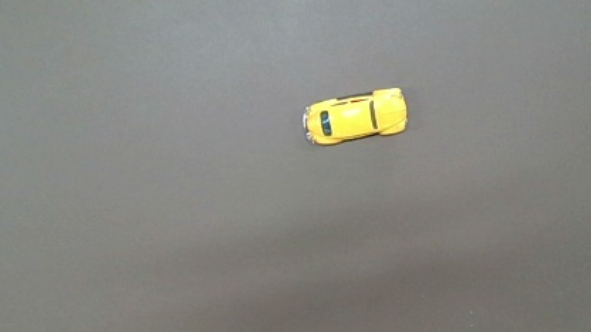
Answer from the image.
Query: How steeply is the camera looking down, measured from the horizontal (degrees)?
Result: about 82°
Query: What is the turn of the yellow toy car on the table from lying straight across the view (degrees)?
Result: about 8°
